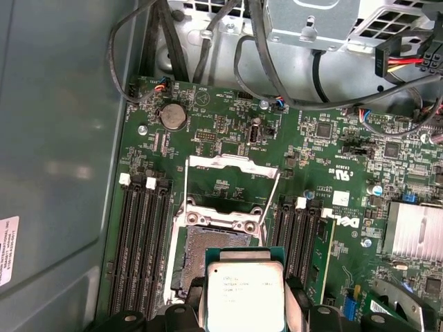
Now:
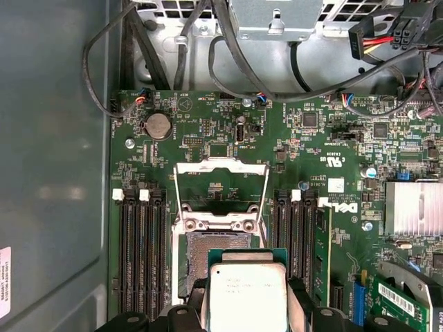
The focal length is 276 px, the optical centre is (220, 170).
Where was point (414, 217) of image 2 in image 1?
[414, 240]
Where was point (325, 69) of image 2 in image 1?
[345, 82]
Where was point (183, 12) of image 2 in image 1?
[213, 7]
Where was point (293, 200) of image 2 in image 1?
[297, 207]
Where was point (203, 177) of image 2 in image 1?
[211, 173]
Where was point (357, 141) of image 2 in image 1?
[367, 157]
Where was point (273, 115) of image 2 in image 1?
[288, 120]
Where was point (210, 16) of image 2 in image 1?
[238, 15]
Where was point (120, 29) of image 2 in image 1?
[147, 15]
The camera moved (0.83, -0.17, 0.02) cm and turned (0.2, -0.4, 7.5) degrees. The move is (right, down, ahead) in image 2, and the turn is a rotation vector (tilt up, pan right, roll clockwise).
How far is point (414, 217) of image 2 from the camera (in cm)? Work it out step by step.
In image 1: (414, 240)
Lens distortion: small
Corrected for the turn = (414, 240) rotated by (-0.2, 0.4, -7.5) degrees = (425, 215)
Parallax in x = 425 - 414 = 11 px
Pixels from centre = 425 - 220 = 205 px
Depth = (focal length * move right - pixels from centre * move ahead) / parallax = (276 * 0.83 - 205 * 0.02) / 11 = (229.08 - 4.1) / 11 = 224.98 / 11 = 20.5 cm
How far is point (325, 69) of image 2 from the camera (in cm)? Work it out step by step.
In image 1: (345, 82)
Lens distortion: small
Corrected for the turn = (345, 82) rotated by (-0.2, 0.4, -7.5) degrees = (335, 67)
Parallax in x = 335 - 325 = 10 px
Pixels from centre = 335 - 220 = 115 px
Depth = (focal length * move right - pixels from centre * move ahead) / parallax = (276 * 0.83 - 115 * 0.02) / 10 = (229.08 - 2.3) / 10 = 226.78 / 10 = 22.7 cm
